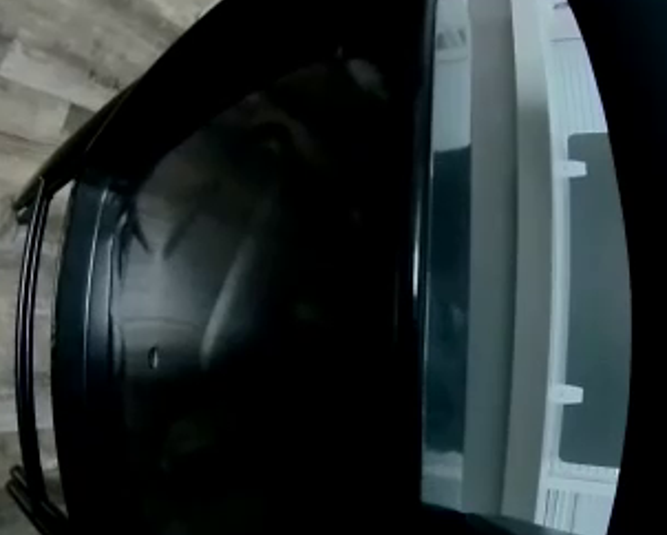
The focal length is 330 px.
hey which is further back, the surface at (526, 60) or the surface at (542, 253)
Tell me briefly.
The surface at (526, 60) is further.
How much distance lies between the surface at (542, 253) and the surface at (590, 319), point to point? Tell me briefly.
Around 57.3 centimetres.
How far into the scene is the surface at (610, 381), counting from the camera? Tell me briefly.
The camera is 50.9 centimetres from the surface at (610, 381).
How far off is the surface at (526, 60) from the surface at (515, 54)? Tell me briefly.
Best guess: 1.1 centimetres.
